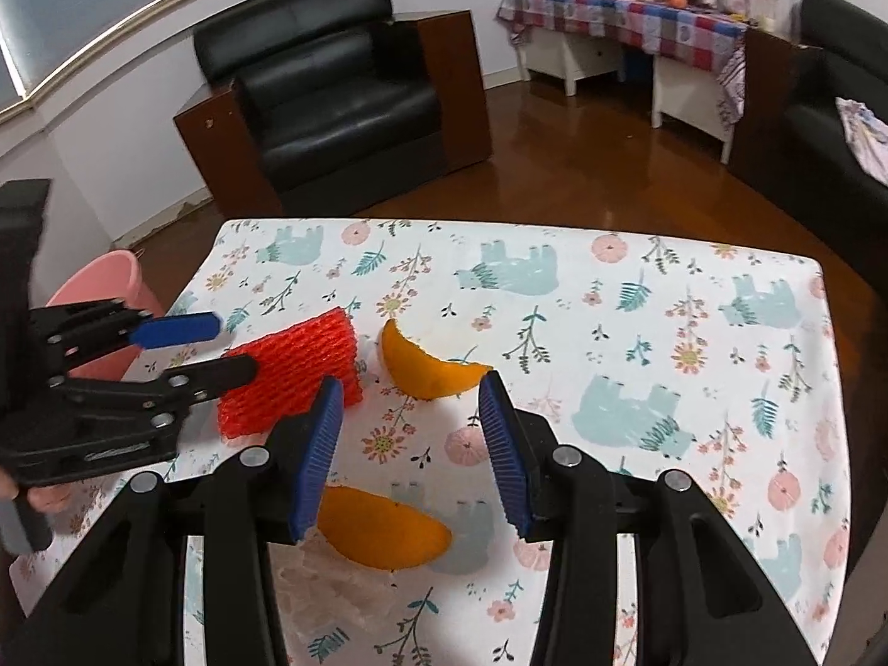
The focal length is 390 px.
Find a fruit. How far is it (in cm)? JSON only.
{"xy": [420, 375], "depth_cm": 18.6}
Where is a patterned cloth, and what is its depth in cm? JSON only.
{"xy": [707, 347], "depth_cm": 16.8}
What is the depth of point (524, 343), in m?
0.207
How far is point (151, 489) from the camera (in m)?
0.059
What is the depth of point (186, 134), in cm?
86.3
